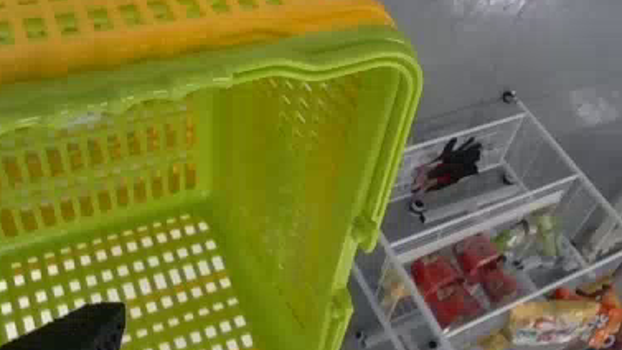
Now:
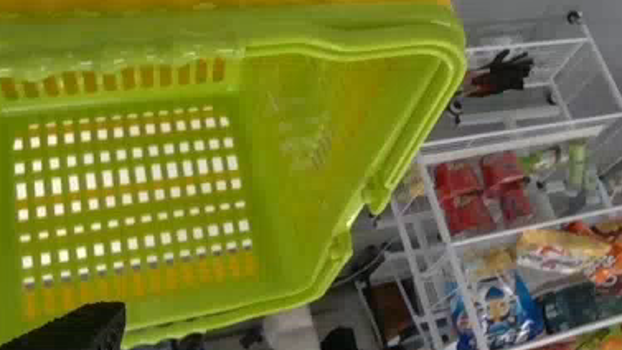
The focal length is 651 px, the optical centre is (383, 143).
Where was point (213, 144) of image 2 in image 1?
[196, 249]
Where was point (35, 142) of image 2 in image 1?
[19, 280]
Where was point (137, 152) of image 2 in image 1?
[123, 270]
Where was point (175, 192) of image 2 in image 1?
[167, 302]
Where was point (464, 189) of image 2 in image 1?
[444, 280]
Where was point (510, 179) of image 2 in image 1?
[486, 260]
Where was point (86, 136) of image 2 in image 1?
[70, 264]
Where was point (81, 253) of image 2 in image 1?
out of view
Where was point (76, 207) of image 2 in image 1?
hidden
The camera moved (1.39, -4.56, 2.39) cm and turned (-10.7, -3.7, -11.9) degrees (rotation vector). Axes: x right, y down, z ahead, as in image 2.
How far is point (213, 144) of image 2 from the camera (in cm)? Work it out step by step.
Match in image 1: (196, 249)
Lens distortion: small
Corrected for the turn = (196, 249) rotated by (10.7, 3.7, 11.9) degrees = (237, 91)
Disparity in y = 91 − 144 = -53 px
Pixels from centre = 91 − 143 = -52 px
Depth = (focal length × move down − pixels from centre × move ahead) / disparity = (651 × (-4.56) − (-52) × 2.39) / (-53) = (-2968.56 − (-124.28)) / (-53) = -2844.28 / (-53) = 53.7 cm
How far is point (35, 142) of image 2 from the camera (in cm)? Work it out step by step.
Match in image 1: (19, 280)
Lens distortion: small
Corrected for the turn = (19, 280) rotated by (10.7, 3.7, 11.9) degrees = (69, 85)
Disparity in y = 85 − 142 = -57 px
Pixels from centre = 85 − 143 = -58 px
Depth = (focal length × move down − pixels from centre × move ahead) / disparity = (651 × (-4.56) − (-58) × 2.39) / (-57) = (-2968.56 − (-138.62)) / (-57) = -2829.94 / (-57) = 49.6 cm
